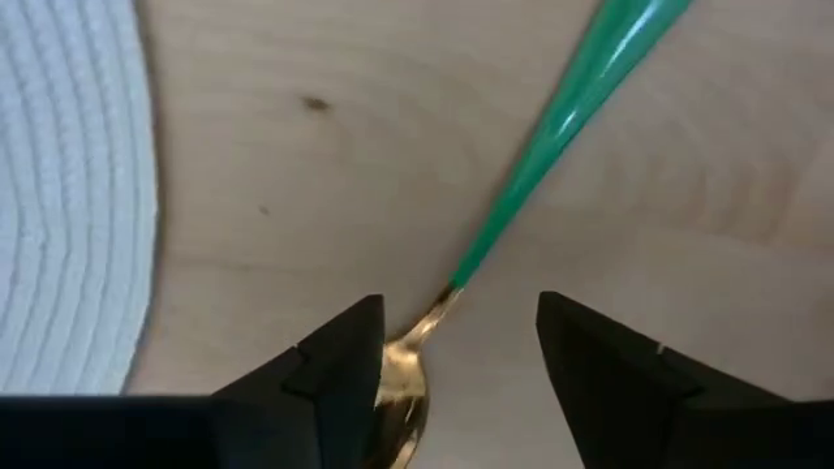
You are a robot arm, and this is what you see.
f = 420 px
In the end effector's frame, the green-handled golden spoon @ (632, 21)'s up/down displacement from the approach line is 2.7 inches up.
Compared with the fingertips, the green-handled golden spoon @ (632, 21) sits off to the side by 1.6 inches to the right.
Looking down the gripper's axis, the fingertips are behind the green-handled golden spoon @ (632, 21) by 0.6 inches.
